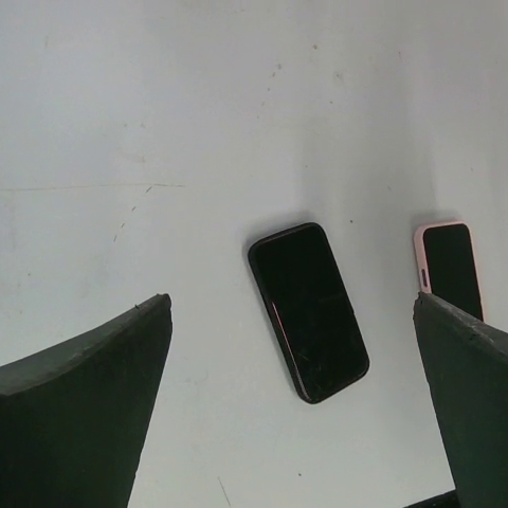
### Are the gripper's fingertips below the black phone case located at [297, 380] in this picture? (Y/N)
N

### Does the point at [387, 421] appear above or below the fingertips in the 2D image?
below

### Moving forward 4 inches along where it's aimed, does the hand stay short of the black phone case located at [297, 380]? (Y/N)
N

